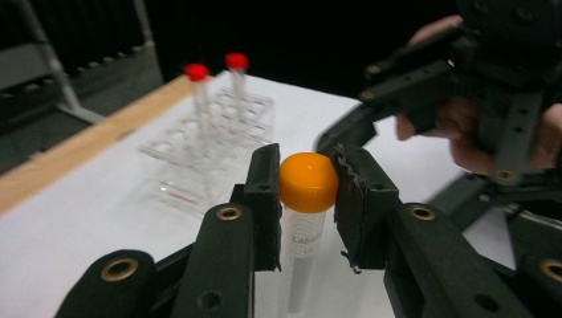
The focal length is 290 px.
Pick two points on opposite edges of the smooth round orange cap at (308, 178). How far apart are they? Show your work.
True span ≈ 1.9 cm
Endpoints: (308, 153), (308, 212)
Span in pixels = 212 − 153 = 59 px
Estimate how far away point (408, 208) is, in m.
0.071
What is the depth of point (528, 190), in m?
0.120
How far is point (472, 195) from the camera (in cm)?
11.9
